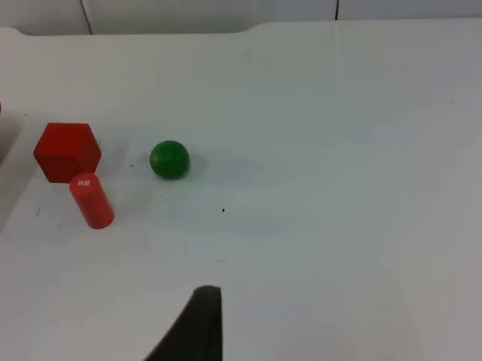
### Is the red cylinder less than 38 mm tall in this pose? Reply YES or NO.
NO.

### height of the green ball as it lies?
About 39 mm.

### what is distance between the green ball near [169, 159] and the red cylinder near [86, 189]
About 97 mm.

